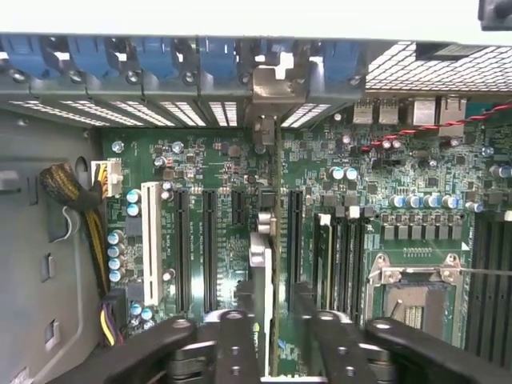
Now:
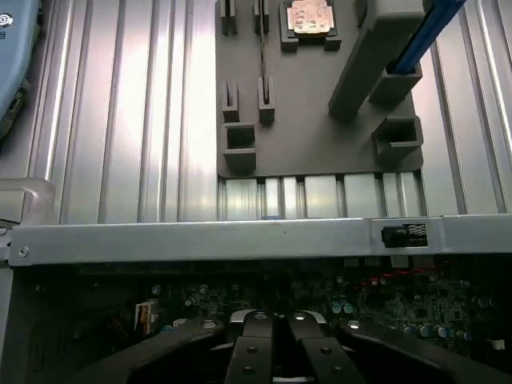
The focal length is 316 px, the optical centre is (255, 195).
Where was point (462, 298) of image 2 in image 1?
[480, 167]
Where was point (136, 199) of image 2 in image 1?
hidden
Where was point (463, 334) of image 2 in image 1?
[473, 206]
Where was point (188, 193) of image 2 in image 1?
hidden
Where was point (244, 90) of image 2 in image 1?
out of view
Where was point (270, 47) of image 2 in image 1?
out of view
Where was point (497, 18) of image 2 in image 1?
out of view
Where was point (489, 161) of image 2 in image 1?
out of view
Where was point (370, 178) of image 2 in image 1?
hidden
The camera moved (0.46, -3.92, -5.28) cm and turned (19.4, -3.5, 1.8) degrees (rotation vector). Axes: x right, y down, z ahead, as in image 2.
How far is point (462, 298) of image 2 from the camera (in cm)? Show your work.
Same point in image 1: (480, 167)
Lens distortion: small
With the camera's turn undone = (480, 167) rotated by (-19.4, 3.5, -1.8) degrees = (517, 269)
Disparity in x = 517 − 462 = 55 px
Pixels from centre = 517 − 255 = 262 px
Depth = (focal length × move right − pixels from centre × move ahead) / disparity = (316 × 0.46 − 262 × (-5.28)) / 55 = (145.36 − (-1383.36)) / 55 = 1528.72 / 55 = 27.8 cm
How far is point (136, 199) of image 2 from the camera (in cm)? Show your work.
Same point in image 1: hidden, so can't triangulate
Estimated depth ≈ 32.3 cm
